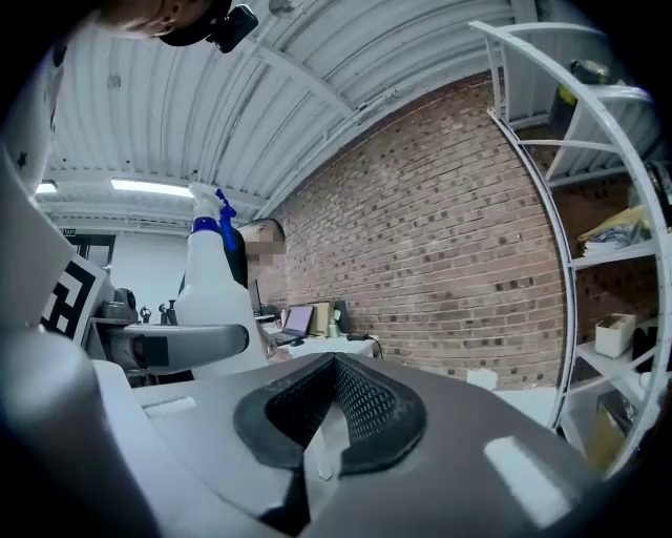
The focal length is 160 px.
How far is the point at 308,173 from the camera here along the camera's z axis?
1.729m

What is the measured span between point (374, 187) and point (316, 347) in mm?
1194

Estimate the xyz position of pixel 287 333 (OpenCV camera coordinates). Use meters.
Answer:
(-0.403, 0.514, 1.223)

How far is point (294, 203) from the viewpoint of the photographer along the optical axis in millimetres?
1894

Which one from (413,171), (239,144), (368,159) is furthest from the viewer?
(239,144)

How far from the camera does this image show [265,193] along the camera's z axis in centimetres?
238.1

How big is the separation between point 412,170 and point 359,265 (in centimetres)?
78.2

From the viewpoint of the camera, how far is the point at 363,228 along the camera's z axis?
119.5 cm

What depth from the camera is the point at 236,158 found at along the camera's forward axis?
1580 mm

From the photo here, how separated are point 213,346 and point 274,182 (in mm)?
2649

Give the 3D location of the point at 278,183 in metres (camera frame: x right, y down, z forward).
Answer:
(-0.895, -1.352, 2.213)

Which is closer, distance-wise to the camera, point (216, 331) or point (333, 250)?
point (216, 331)

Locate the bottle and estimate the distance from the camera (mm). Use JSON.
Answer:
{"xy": [215, 301], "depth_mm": 123}

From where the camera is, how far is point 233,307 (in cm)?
13.3

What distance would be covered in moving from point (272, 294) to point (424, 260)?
2013 mm

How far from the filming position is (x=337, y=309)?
1147 millimetres

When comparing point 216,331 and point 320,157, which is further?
point 320,157

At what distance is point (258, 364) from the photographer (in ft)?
0.426
